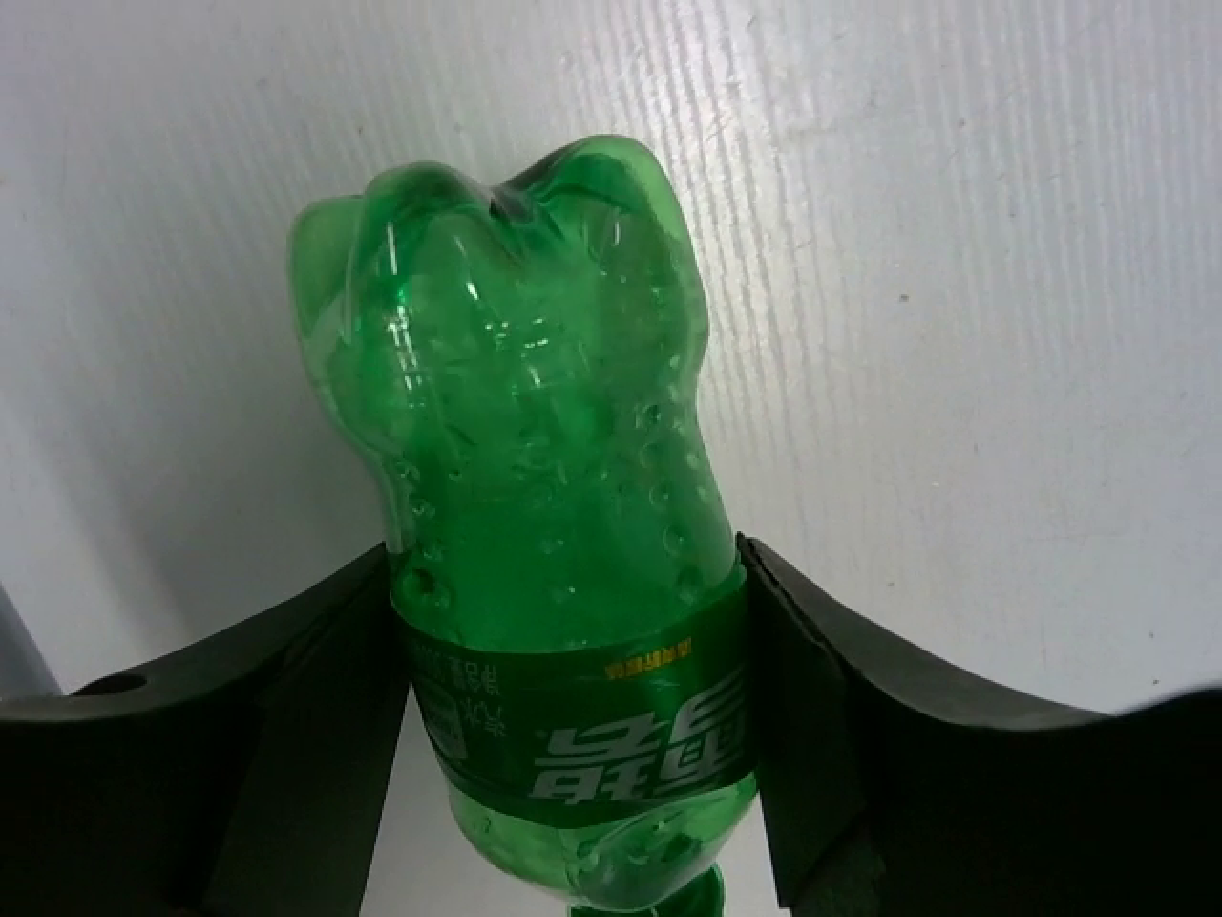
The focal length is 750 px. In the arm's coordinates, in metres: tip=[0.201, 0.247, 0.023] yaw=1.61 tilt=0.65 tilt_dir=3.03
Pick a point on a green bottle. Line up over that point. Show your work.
Green bottle: at (506, 335)
Going straight down, the gripper lands at: (579, 553)
Error right in the image ≈ -0.012 m
Error up in the image ≈ 0.046 m
Image right, in the arm's axes = (cos(yaw), sin(yaw)) = (cos(1.61), sin(1.61)) = (-0.039, 0.999)
Image up, in the arm's axes = (-sin(yaw), cos(yaw)) = (-0.999, -0.039)
Move = error right × image right + error up × image up = -0.012 × (-0.039, 0.999) + 0.046 × (-0.999, -0.039) = (-0.045, -0.014) m
Goal = tip + move = (0.201, 0.247) + (-0.045, -0.014) = (0.156, 0.233) m
Distance to move = √((-0.045)² + (-0.014)²) = 0.047 m
Lined up already (within 0.02 m)? 0.047 ≥ 0.02, so no
